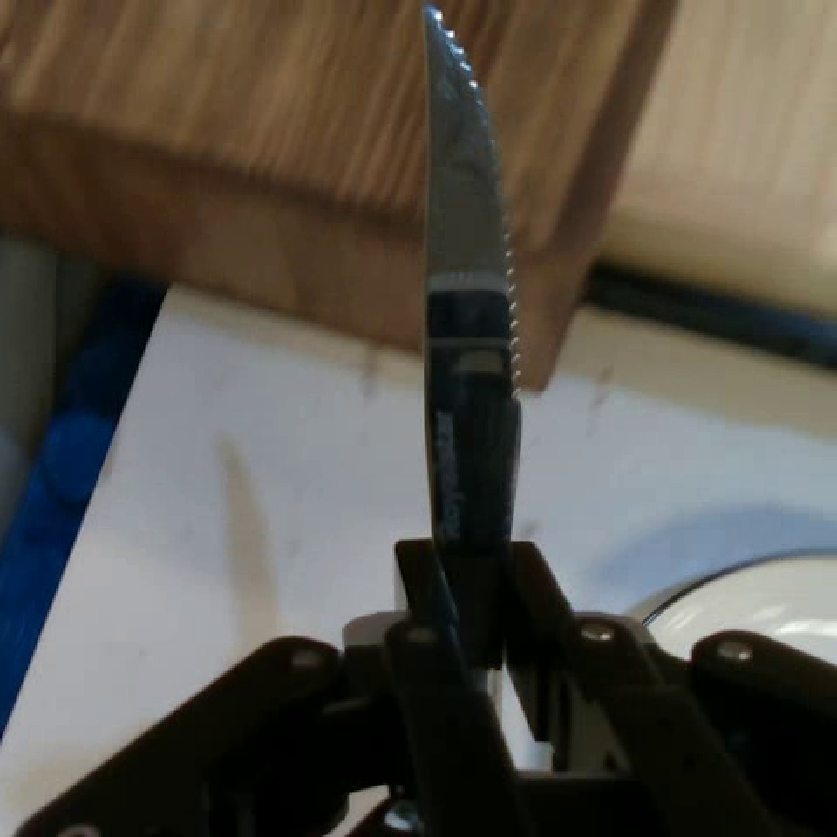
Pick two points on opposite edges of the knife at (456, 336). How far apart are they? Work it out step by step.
Physical size ≈ 1.4 cm
Edges: (425, 338), (514, 335)
Size in the image = sqrt((514 - 425)^2 + (338 - 335)^2) = 89 px
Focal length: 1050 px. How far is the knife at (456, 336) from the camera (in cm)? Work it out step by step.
Depth = focal length * physical size / size in the image = 1050 * 1.4 / 89 = 16.5 cm
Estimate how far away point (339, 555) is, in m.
0.439
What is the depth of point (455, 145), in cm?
16.4
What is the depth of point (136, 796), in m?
0.104
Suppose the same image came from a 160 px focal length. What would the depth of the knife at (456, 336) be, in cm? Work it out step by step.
Depth = focal length * physical size / size in the image = 160 * 1.4 / 89 = 2.5 cm
